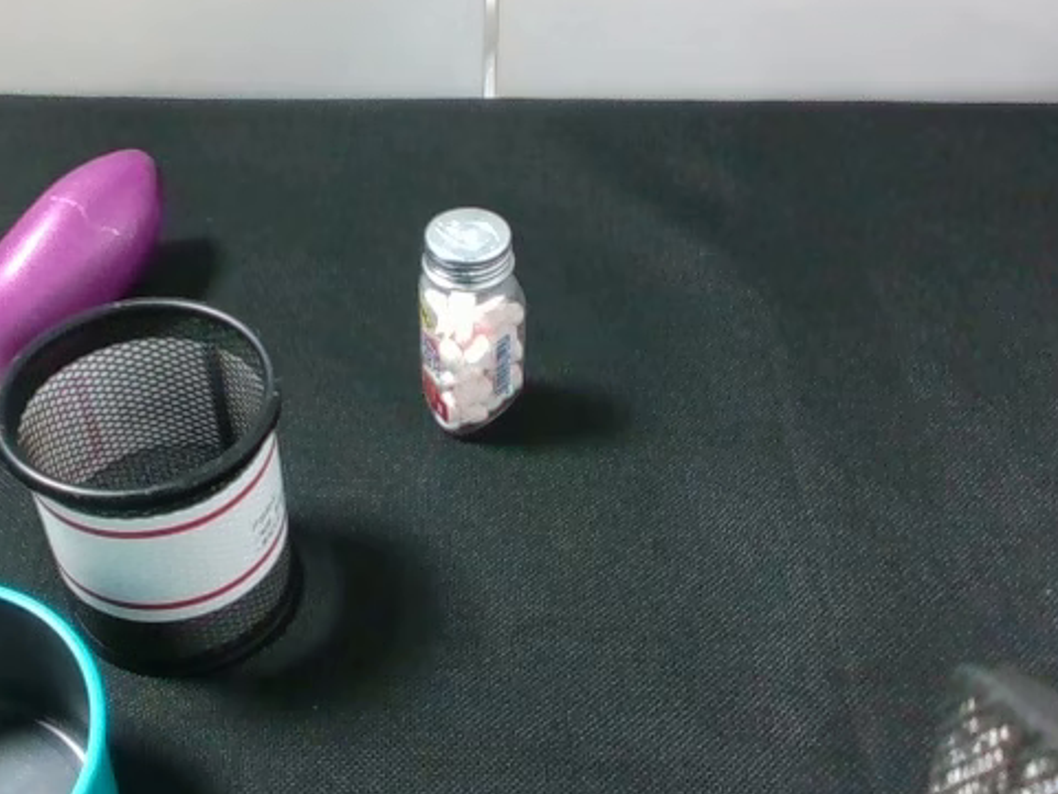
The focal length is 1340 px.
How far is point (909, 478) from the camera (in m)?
0.50
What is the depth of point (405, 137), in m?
0.67
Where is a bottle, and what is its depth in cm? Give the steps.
Pixel: (471, 339)
Opposite edges: (471, 207), (471, 432)
Span in pixels = 432 − 207 = 225 px
Real span ≈ 8.9 cm
Depth = focal length × real span / span in pixels = 1340 × 8.9 / 225 = 53.0 cm
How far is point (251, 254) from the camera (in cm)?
60.6
